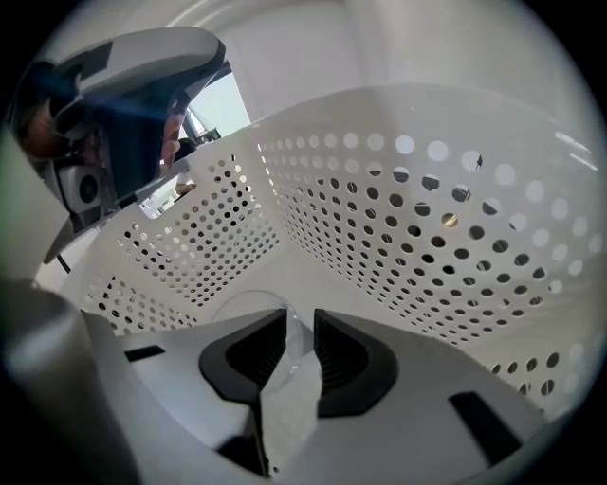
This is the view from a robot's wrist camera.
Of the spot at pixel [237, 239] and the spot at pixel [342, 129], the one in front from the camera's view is the spot at pixel [342, 129].
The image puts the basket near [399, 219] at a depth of 3.3 inches.
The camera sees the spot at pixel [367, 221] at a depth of 4.3 inches.
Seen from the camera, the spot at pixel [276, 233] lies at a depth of 10.4 inches.
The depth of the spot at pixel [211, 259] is 8.2 inches.
